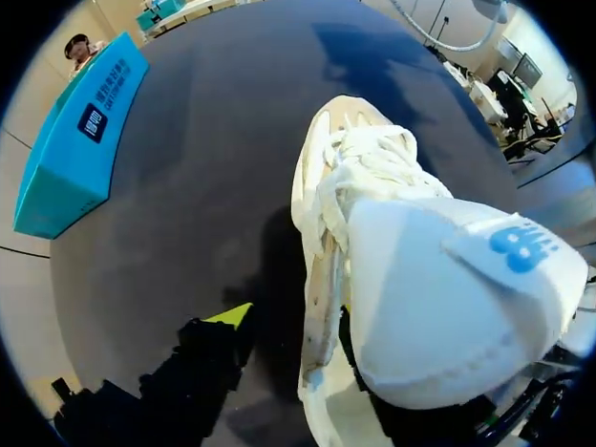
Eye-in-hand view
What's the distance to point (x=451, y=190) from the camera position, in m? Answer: 0.184 m
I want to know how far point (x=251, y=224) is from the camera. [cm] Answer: 18.1 cm
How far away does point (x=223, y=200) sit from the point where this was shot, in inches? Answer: 7.4 in
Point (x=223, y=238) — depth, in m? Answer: 0.179 m
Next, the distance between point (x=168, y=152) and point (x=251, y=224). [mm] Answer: 150 mm
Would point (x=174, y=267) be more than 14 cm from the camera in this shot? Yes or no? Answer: yes
